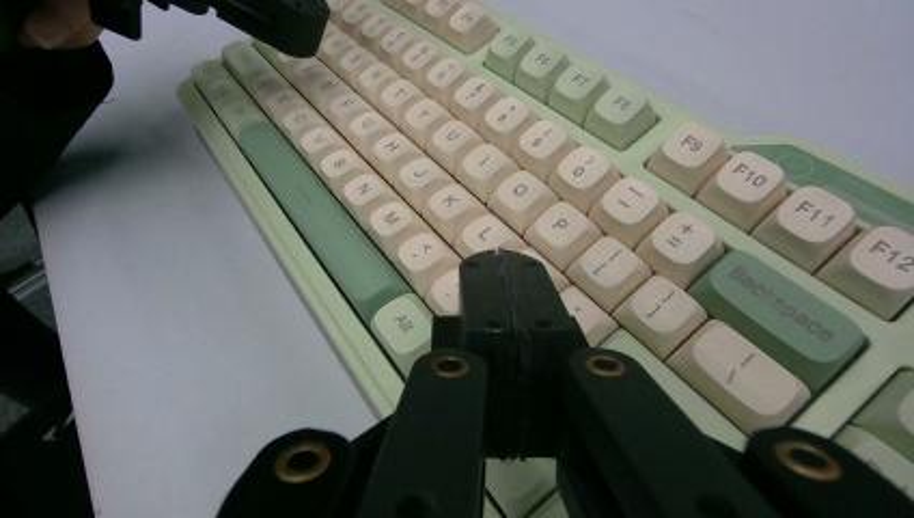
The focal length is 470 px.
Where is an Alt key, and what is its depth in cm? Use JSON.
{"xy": [406, 324], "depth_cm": 13.9}
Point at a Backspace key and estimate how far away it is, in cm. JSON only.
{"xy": [779, 303], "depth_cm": 11.6}
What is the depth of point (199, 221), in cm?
22.1
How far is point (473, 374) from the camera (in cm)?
6.7
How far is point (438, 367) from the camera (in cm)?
7.0
